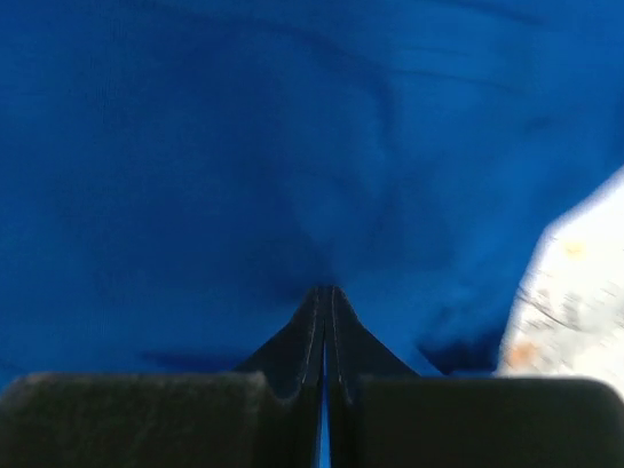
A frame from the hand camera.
**Question:** Distance of point <227, 78> from the lens? [cm]
**Answer:** ~11.2 cm

**Question:** Is the camera closer to point <83, 405> than to point <440, 106>?
**Answer:** yes

**Question:** Q: distance between point <208, 173> and point <373, 145>? [cm]
**Answer:** ~4.8 cm

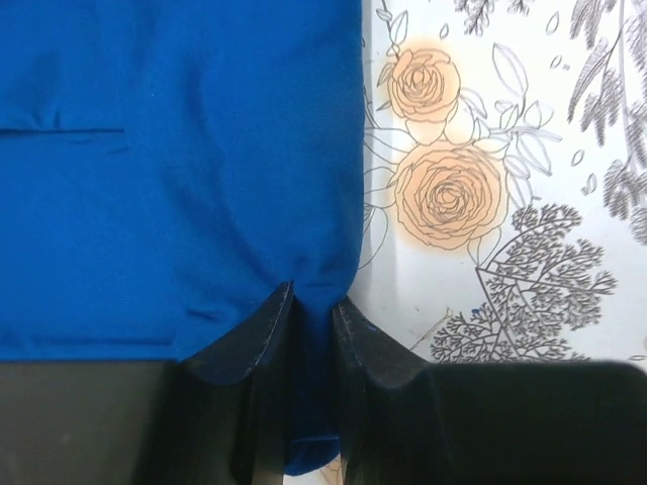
**Question:** Distance of point <101, 396> from the lens? [cm]
**Answer:** ~3.2 cm

**Question:** Is the camera closer to point <121, 256> than to point <361, 87>?
**Answer:** no

**Question:** Q: distance between point <101, 396> and point <379, 256>? [cm]
**Answer:** ~12.6 cm

